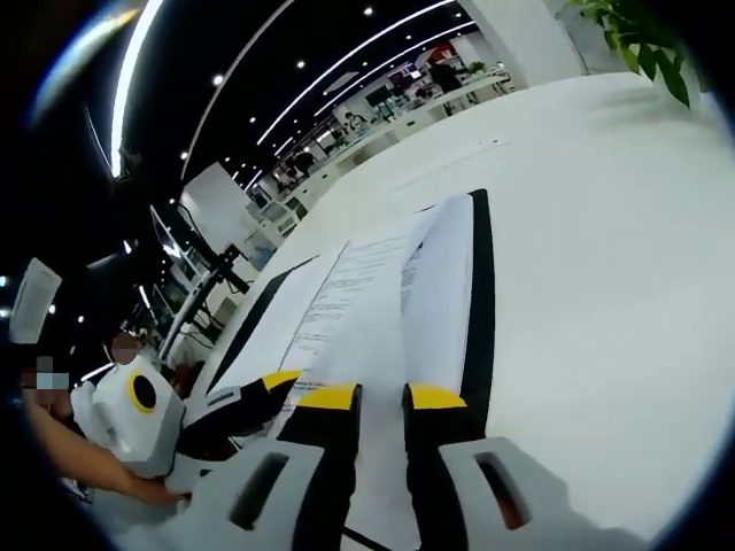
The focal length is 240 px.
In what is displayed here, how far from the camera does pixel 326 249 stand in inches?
16.39

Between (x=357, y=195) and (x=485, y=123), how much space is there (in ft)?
1.200

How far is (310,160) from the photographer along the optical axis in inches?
177.23

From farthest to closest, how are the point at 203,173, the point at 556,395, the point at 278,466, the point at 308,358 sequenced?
the point at 203,173 → the point at 308,358 → the point at 556,395 → the point at 278,466

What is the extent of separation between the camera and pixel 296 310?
30.2 centimetres

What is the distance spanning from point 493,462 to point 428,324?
0.341ft

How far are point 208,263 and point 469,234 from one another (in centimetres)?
65.7

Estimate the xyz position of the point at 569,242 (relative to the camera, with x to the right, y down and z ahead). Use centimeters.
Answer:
(13.2, -2.7, 12.8)

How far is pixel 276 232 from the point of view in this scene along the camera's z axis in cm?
328.0

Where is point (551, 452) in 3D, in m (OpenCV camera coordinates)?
(0.075, 0.073, 0.063)

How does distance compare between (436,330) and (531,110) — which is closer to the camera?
(436,330)

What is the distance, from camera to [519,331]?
0.117 metres

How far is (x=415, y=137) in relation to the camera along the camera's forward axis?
2.517 feet

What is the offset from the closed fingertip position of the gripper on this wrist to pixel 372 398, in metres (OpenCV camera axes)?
(-0.007, 0.008, 0.007)

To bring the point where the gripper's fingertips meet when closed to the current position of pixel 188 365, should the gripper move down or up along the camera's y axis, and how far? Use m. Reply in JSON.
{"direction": "down", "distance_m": 0.552}

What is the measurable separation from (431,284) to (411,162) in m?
0.435

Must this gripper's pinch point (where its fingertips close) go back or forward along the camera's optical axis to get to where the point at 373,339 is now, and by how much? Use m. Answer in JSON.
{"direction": "forward", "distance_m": 0.047}

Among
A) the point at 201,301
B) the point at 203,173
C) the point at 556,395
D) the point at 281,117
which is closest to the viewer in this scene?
the point at 556,395

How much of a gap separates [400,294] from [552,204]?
15.4cm

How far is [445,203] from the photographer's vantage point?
25.7 centimetres

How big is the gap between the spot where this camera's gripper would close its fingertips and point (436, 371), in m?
0.031

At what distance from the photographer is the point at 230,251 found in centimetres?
408.0

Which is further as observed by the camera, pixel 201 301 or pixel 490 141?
pixel 201 301

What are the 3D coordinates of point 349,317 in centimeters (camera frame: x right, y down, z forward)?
(-2.4, 3.1, 21.1)

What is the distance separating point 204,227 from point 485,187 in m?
5.061

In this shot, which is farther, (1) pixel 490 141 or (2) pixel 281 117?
(2) pixel 281 117

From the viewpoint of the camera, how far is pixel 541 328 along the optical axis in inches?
4.26
